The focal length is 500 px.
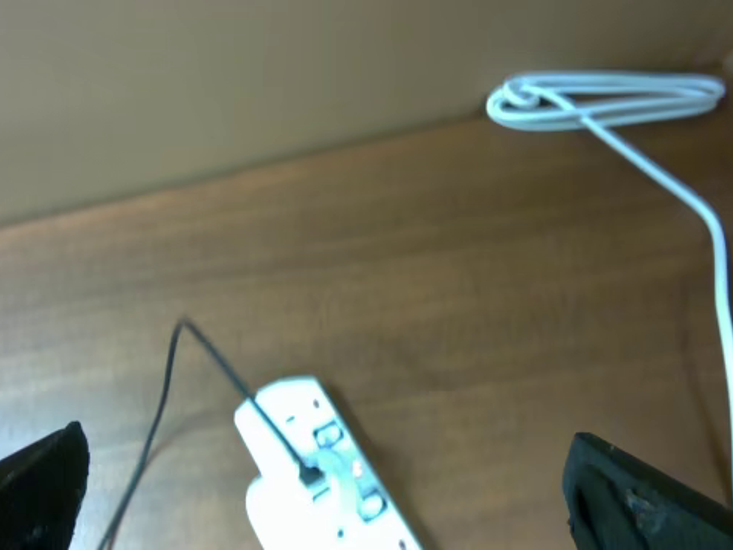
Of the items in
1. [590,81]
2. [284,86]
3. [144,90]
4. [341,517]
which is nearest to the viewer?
[341,517]

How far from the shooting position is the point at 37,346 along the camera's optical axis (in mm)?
403

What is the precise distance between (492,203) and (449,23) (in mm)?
154

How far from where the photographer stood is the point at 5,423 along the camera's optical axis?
374mm

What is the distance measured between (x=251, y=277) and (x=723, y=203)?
0.412 metres

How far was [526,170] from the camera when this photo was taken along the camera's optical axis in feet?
1.533

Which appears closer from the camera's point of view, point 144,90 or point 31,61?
point 31,61

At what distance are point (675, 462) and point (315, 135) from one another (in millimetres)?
386

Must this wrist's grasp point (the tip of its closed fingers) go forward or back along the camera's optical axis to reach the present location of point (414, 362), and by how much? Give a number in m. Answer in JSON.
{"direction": "forward", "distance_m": 0.297}

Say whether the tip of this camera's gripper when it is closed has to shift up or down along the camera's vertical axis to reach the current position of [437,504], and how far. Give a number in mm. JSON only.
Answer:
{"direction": "down", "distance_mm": 125}

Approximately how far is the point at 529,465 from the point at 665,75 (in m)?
0.391

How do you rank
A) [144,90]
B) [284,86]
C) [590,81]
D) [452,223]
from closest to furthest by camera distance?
[144,90], [284,86], [452,223], [590,81]

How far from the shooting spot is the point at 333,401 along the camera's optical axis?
38.0 cm

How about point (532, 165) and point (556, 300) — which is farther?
point (532, 165)

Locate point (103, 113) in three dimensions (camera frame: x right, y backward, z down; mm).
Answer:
(-213, -382, -130)

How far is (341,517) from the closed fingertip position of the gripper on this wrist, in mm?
252

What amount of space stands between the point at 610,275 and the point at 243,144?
1.106ft

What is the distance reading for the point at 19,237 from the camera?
44.9cm

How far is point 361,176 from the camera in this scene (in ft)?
1.538

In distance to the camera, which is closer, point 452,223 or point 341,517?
point 341,517

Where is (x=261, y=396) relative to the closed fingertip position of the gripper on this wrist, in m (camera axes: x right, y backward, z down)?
(-0.069, -0.262, 0.054)

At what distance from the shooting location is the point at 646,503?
0.075 meters

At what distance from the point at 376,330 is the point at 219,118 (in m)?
0.226

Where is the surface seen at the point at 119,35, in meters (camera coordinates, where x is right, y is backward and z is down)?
(-0.171, -0.328, -0.166)

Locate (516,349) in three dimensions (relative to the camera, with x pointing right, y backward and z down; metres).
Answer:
(0.116, -0.396, 0.058)

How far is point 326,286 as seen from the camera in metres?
0.421

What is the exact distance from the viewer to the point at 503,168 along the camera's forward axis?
0.469 m
